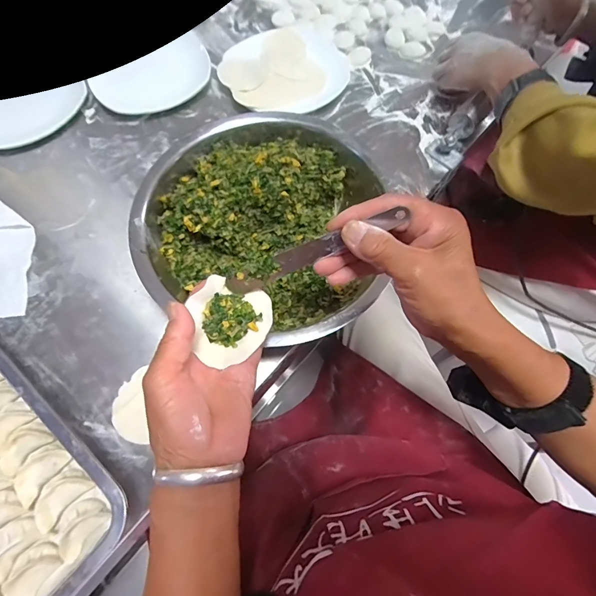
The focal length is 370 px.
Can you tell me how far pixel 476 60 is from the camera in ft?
1.56

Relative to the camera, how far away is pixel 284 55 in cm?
58.2

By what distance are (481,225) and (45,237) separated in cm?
62.7

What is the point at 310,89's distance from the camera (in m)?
0.57

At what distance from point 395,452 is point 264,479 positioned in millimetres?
170

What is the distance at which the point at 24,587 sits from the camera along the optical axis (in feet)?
1.09

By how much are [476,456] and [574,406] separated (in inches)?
7.94

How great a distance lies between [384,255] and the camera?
24.7cm

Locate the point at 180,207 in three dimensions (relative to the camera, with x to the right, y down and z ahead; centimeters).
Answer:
(-12.9, -10.0, 40.4)

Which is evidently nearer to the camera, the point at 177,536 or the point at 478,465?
the point at 177,536

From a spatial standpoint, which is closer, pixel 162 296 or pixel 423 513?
pixel 423 513

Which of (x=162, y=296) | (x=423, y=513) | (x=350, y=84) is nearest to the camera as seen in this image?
(x=423, y=513)

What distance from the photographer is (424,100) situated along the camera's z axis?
575mm

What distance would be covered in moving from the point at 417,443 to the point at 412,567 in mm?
248

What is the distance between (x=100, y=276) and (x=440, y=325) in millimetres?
401

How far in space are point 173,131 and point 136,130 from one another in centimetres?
5.8

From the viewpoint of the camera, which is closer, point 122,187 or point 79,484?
point 79,484

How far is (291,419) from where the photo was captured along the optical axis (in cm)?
64.5

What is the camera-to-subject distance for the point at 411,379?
481 millimetres

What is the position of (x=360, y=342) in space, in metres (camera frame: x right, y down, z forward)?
(0.093, 0.066, 0.544)

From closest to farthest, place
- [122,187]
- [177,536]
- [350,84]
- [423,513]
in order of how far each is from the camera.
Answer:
[177,536]
[423,513]
[122,187]
[350,84]

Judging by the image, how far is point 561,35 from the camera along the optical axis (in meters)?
0.56

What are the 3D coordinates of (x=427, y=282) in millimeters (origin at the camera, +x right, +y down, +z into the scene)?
(83, -10, 235)
